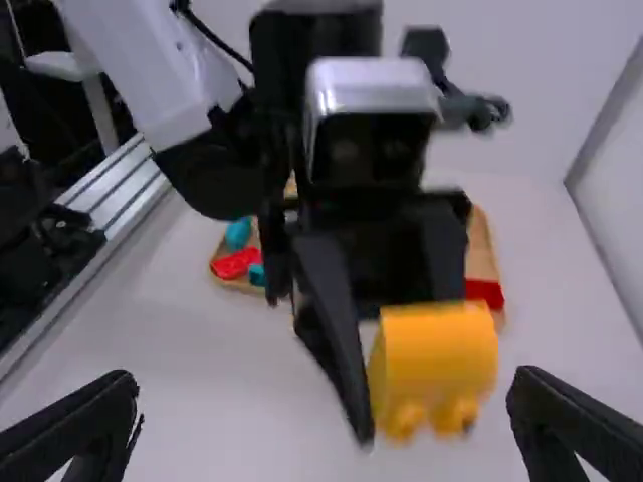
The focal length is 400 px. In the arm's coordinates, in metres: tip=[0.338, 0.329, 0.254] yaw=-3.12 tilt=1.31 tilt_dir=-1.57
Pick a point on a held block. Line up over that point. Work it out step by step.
Held block: at (437, 363)
Going straight down, the gripper lands: below the image
Error right in the image ≈ 0.030 m
Error up in the image ≈ 0.010 m
Image right, in the arm's axes = (cos(yaw), sin(yaw)) = (cos(-3.12), sin(-3.12)) = (-1.000, -0.022)
Image up, in the arm's axes = (-sin(yaw), cos(yaw)) = (0.022, -1.000)
Move = error right · image right + error up · image up = 0.030 · (-1.000, -0.022) + 0.010 · (0.022, -1.000) = (-0.030, -0.011) m
Goal = tip + move = (0.338, 0.329) + (-0.030, -0.011) = (0.308, 0.318) m
Length of the move = √((-0.030)² + (-0.011)²) = 0.032 m
Lined up before moving (within 0.02 m)? 0.032 ≥ 0.02, so no
